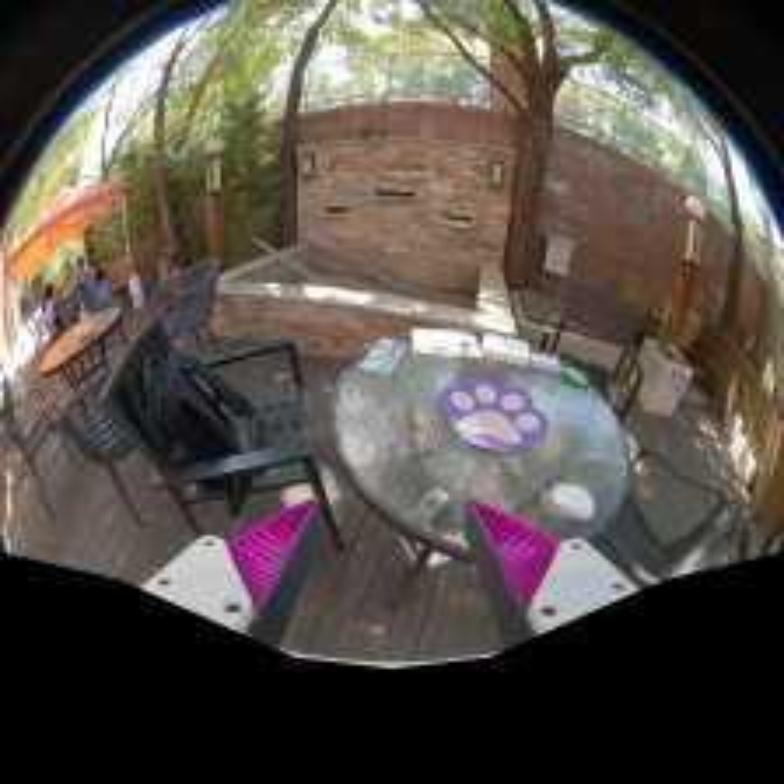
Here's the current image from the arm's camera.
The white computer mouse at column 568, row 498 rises 1.2 in from the table.
